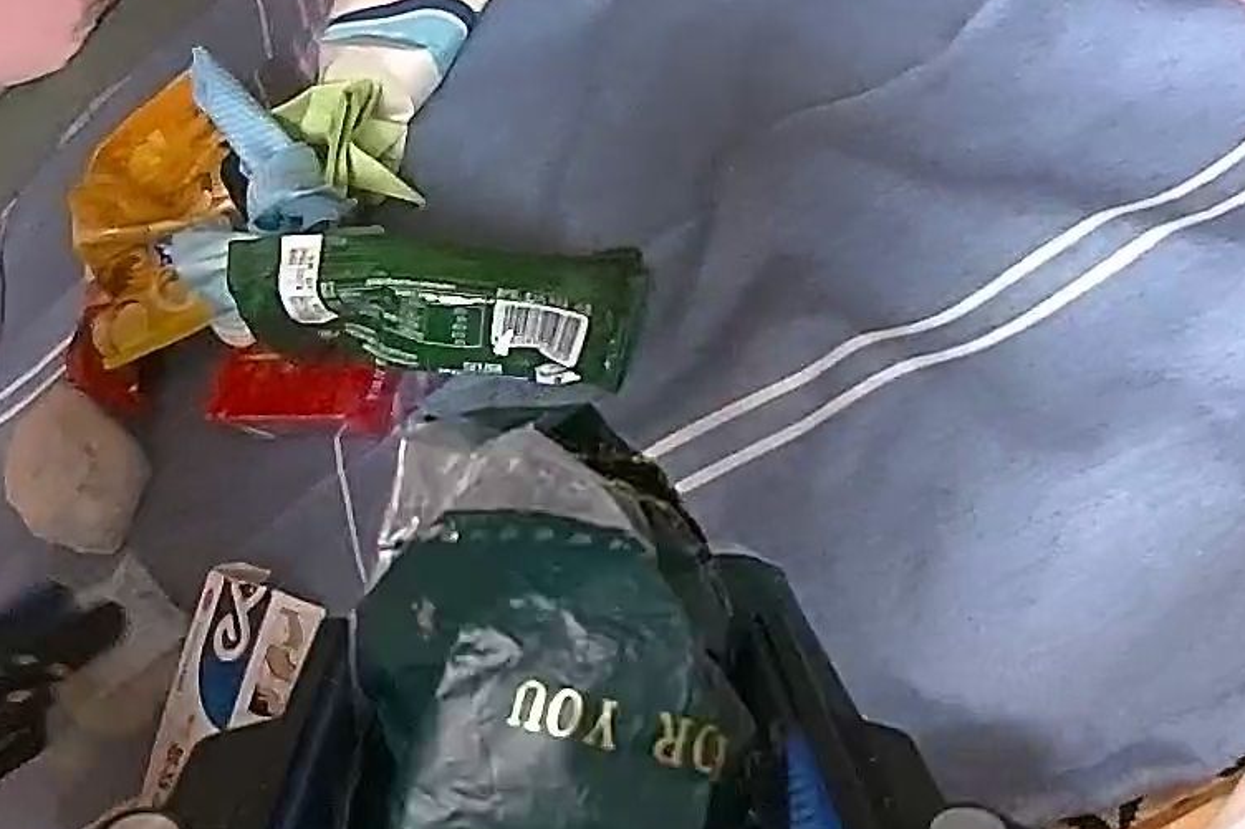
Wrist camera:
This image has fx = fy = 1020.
whats closer to the camera the green wrapper near (x=396, y=301) or the dark green bag near (x=562, y=748)
Looking at the green wrapper near (x=396, y=301) and the dark green bag near (x=562, y=748), the camera sits closer to the dark green bag.
Any idea how wide the green wrapper near (x=396, y=301) is?
To grasp the green wrapper near (x=396, y=301), the gripper must open about 4.2 cm.
